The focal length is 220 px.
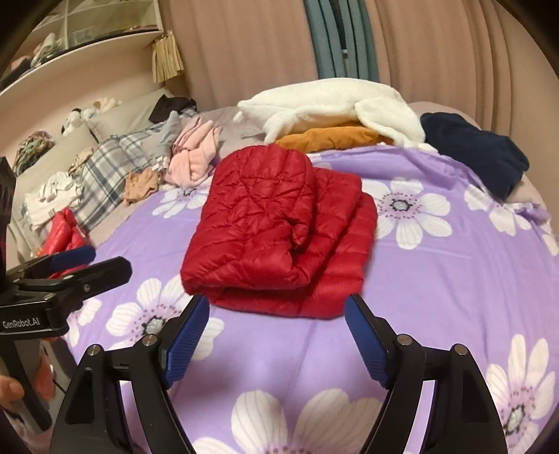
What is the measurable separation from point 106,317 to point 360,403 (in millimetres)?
457

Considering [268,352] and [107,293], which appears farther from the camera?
[107,293]

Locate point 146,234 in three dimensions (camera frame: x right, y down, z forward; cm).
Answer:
(-36.0, -1.4, 50.3)

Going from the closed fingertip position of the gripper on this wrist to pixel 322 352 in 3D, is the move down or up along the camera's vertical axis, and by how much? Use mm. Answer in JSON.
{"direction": "down", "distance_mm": 97}

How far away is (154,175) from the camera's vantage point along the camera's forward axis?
0.80 metres

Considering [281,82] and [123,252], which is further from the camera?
[281,82]

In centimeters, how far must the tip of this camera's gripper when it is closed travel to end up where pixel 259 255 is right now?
9.5

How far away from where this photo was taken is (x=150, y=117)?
1.04m

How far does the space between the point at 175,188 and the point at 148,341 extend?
72.6cm

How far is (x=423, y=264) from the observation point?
283mm

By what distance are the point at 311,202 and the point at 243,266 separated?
11.9 cm

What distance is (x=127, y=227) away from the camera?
56.2 cm

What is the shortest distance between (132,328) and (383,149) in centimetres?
65.3

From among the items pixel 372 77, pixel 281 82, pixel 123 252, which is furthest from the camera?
pixel 281 82

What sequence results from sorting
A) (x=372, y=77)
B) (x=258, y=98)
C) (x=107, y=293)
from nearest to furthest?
(x=107, y=293)
(x=258, y=98)
(x=372, y=77)

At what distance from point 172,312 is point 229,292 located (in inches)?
4.77

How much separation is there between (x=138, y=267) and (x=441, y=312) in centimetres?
57.0

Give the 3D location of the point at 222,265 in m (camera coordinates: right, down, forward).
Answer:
(-0.064, 0.029, 0.233)

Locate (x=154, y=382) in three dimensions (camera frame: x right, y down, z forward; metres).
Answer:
(-0.042, 0.048, 0.051)

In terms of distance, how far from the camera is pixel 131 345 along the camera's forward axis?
10.26 inches

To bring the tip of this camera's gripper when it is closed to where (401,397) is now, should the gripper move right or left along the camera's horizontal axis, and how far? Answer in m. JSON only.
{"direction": "right", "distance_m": 0.036}

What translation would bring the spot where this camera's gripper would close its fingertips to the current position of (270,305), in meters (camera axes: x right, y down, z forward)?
(-0.012, 0.044, 0.129)

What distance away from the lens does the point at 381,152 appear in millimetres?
455

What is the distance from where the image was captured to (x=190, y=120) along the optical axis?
27.97 inches

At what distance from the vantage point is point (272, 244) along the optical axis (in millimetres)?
223

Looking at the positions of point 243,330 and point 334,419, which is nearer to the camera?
point 334,419

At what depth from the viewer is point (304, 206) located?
0.856 feet
